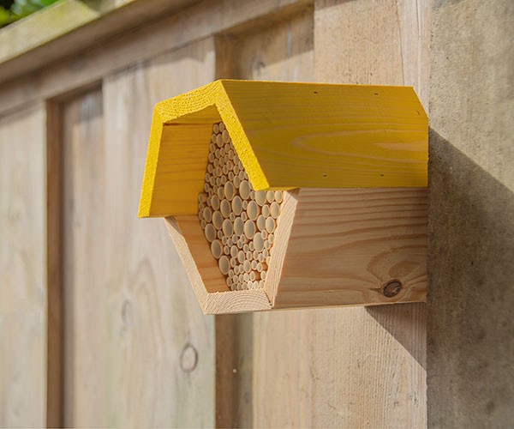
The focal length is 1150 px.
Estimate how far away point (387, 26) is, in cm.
99.2
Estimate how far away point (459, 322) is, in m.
0.807
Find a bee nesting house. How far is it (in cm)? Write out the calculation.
Location: (291, 194)
Opposite edges: (145, 171), (425, 214)
Apparent size = sqrt((425 - 145)**2 + (214 - 171)**2) = 283 px
Real size ~ 21.0 cm
Depth = focal length * real size / apparent size = 1150 * 21.0 / 283 = 85.3 cm
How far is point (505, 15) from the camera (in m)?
0.774
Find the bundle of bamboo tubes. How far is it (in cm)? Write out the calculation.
Location: (236, 216)
Opposite edges: (217, 123), (253, 288)
Apparent size = sqrt((253 - 217)**2 + (288 - 123)**2) = 169 px
Real size ~ 13.5 cm
Depth = focal length * real size / apparent size = 1150 * 13.5 / 169 = 91.9 cm
